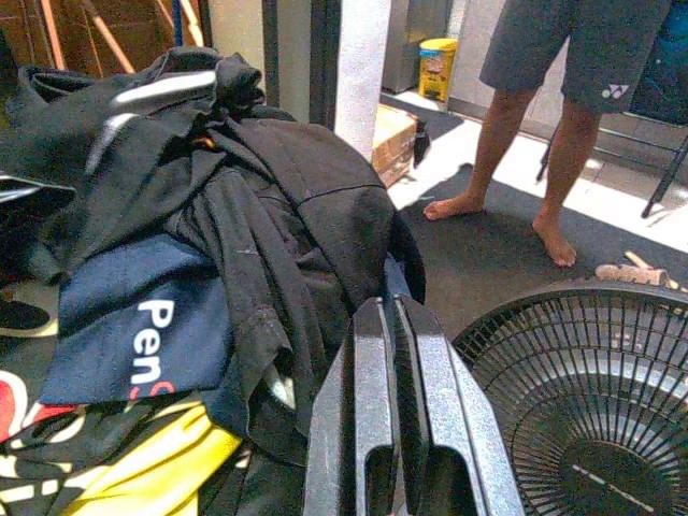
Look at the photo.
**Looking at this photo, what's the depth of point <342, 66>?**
959 mm

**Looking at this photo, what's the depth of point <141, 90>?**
233 mm

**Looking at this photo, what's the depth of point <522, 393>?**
379 mm

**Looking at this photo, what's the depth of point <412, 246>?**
308 mm

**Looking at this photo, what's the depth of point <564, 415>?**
362 mm

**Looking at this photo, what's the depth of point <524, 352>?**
375 mm

